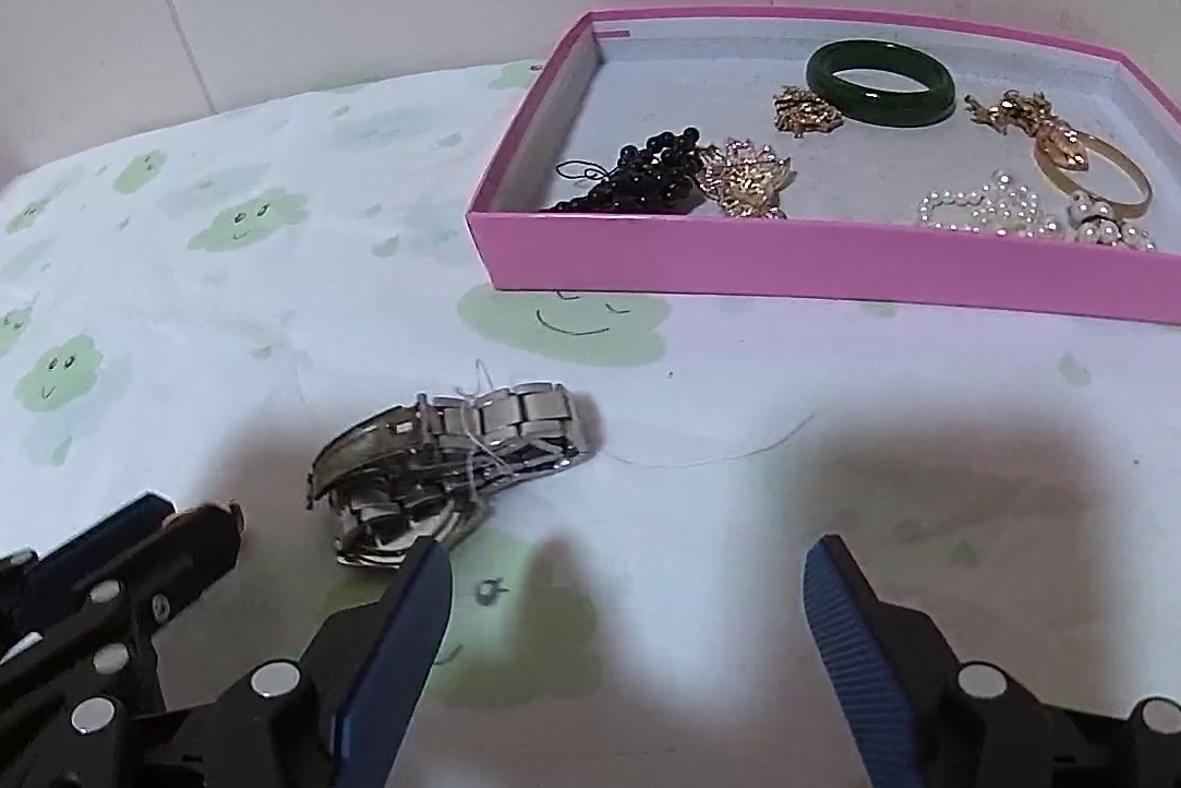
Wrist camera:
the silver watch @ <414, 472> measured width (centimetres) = 3.3
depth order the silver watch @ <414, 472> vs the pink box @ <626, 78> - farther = pink box
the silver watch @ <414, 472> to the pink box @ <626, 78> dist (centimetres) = 23.7
